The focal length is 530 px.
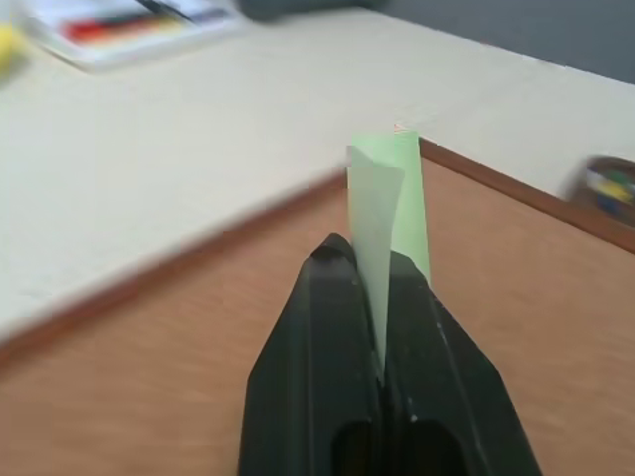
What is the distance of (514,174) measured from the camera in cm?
35.4

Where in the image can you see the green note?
(385, 203)

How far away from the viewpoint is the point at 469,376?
0.066 metres

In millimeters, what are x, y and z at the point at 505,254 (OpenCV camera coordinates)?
(97, 9, 270)

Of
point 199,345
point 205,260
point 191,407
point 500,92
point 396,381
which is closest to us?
point 396,381

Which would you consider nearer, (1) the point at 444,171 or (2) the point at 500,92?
(1) the point at 444,171

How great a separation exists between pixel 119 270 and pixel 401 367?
21.5 cm

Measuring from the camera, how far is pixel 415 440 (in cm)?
6.0

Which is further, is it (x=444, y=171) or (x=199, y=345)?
(x=444, y=171)

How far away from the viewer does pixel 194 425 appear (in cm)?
18.2

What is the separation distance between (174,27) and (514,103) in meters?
0.357

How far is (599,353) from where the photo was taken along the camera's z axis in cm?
22.0

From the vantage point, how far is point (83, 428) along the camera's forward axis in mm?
178

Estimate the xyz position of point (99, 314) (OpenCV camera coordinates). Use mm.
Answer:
(-90, 32, 217)

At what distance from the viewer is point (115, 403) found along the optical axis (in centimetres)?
18.6

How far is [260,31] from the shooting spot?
58.8 cm

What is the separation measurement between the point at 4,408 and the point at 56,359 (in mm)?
24

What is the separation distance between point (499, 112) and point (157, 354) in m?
0.357
